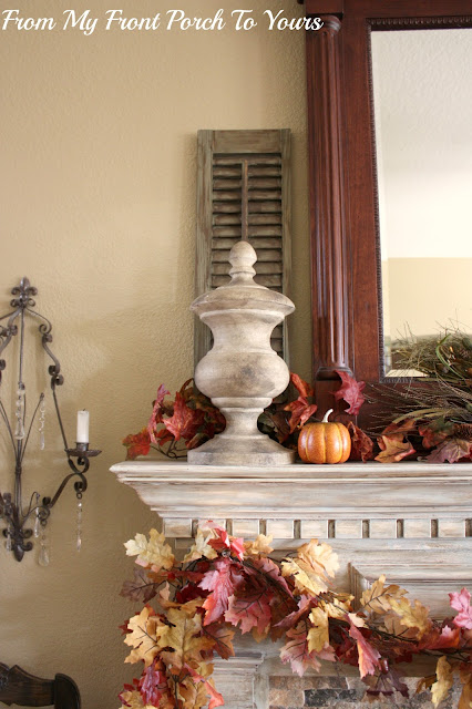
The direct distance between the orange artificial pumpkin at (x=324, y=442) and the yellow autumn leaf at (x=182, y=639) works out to 1.5 feet.
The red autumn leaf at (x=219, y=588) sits 5.1 feet from the camera.
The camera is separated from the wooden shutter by 6.6 feet.
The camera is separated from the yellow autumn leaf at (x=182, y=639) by 5.2 feet.
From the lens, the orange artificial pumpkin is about 5.6 feet away.
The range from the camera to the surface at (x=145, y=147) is 6.8 feet.
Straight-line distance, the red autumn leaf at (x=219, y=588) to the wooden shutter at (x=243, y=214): 2.8 feet.
